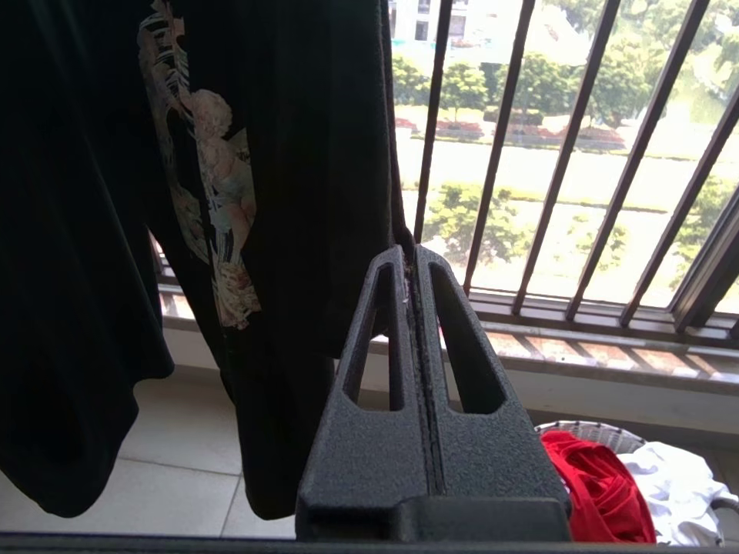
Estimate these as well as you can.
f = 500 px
Along the camera's viewing axis, the laundry basket located at (593,432) is 95.0 cm out.
The actual distance between the surface at (148,488) and the laundry basket located at (593,432) is close to 100.6 cm.
A string stretched from the surface at (493,175) to the surface at (579,31) would measure 28.1 cm.
From the viewpoint of this photo, the surface at (148,488) is 118.1 cm away.
The distance from the camera to the surface at (421,211) is 106.2 cm.
The distance between the lens and the surface at (579,31) is 81.2 cm.
